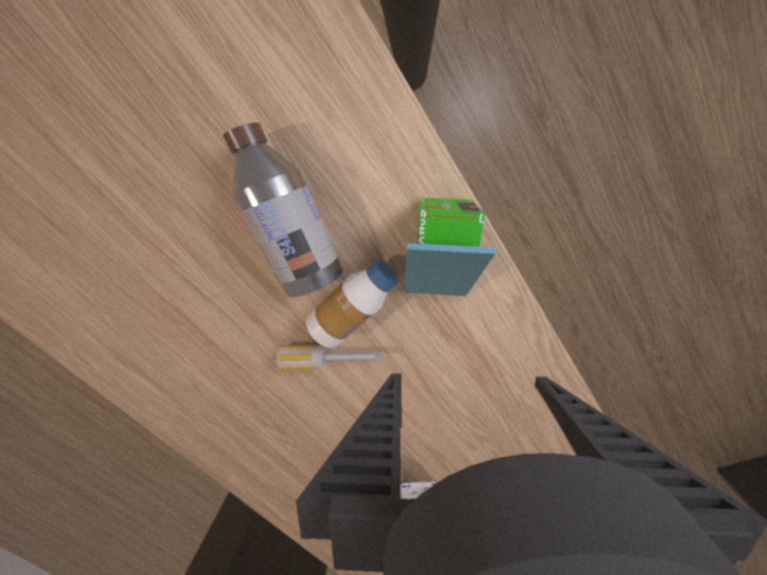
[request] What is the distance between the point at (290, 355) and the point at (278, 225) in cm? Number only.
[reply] 16
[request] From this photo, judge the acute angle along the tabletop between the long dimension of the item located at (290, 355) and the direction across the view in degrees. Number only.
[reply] 5
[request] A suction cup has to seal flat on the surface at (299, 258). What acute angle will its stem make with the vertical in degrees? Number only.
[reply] 20
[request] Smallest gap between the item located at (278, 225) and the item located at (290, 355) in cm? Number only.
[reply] 8
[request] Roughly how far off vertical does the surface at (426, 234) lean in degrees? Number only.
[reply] 90
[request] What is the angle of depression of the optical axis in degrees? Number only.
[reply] 64
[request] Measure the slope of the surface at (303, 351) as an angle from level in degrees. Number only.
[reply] 67
